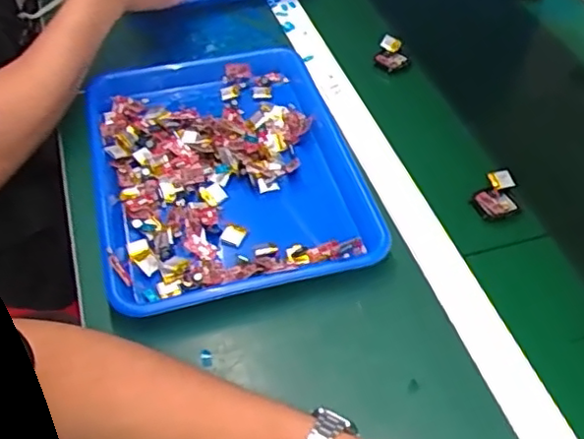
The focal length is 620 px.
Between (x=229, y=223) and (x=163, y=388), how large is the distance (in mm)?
194

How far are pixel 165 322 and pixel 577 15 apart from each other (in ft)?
2.374

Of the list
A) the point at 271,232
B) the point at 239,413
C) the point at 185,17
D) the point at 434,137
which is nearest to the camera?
the point at 239,413

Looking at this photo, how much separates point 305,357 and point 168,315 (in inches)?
4.62

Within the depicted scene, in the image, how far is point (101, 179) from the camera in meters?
0.610

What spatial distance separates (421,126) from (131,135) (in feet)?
1.012

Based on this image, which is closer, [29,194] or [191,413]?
[191,413]

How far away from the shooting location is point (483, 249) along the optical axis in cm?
58.2

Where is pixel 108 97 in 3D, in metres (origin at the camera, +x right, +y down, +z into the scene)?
(-0.201, -0.133, 0.683)

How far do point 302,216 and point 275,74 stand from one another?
22.0 cm

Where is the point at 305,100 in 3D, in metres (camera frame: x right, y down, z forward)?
(0.015, -0.133, 0.703)

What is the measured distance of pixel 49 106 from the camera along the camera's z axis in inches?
23.91

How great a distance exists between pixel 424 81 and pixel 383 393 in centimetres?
39.3

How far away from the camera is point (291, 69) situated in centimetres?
73.5

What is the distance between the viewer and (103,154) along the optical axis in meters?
0.624

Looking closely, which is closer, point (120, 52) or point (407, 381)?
point (407, 381)

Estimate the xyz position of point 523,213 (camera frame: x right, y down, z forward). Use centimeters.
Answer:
(22.4, -0.6, 60.5)

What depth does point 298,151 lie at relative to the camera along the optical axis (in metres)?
0.650

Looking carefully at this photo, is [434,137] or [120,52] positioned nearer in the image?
[434,137]

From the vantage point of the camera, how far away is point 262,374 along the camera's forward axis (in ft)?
1.660

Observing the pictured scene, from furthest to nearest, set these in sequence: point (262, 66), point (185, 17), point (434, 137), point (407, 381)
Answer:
point (185, 17)
point (262, 66)
point (434, 137)
point (407, 381)

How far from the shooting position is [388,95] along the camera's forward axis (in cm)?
72.9

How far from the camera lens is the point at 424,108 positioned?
700 millimetres
